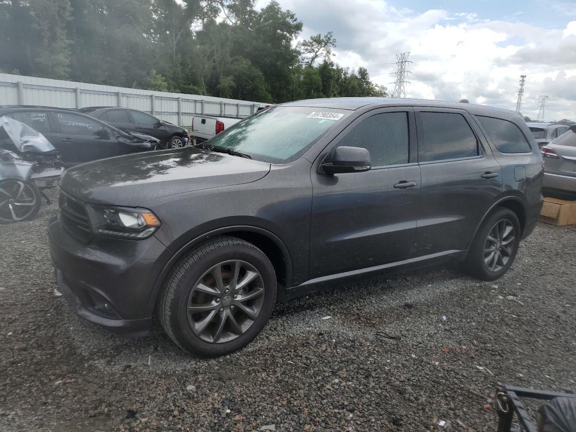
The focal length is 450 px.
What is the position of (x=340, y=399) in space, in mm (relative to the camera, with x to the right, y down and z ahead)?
(306, 1070, 2643)

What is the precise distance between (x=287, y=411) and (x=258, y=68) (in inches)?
2171

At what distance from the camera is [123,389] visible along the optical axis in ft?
8.64

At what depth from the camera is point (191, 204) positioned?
2725mm

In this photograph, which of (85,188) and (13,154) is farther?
(13,154)

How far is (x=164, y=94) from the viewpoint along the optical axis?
2692 centimetres

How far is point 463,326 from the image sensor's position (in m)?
3.71

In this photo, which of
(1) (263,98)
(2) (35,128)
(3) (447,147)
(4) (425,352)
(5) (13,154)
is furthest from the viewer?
(1) (263,98)

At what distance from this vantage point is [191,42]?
46.9 metres

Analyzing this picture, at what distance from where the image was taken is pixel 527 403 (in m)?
2.71

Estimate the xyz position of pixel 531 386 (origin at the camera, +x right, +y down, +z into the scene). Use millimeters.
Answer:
(1567, 1095, 2914)

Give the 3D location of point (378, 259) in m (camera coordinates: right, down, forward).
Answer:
(0.74, 0.36, 3.70)

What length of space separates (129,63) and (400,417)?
4310 centimetres

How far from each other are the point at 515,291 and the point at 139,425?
12.5 feet

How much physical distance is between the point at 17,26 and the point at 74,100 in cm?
1603

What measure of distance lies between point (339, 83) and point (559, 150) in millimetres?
71537

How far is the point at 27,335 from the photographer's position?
3.11 meters

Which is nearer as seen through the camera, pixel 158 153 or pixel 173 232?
pixel 173 232

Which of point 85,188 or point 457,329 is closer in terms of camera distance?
point 85,188

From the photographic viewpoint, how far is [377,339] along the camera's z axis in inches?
133

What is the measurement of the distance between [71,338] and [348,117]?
2.57 metres

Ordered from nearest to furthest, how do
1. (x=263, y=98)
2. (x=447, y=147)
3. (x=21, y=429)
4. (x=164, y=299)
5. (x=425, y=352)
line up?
(x=21, y=429) → (x=164, y=299) → (x=425, y=352) → (x=447, y=147) → (x=263, y=98)

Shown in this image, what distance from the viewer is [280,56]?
188ft
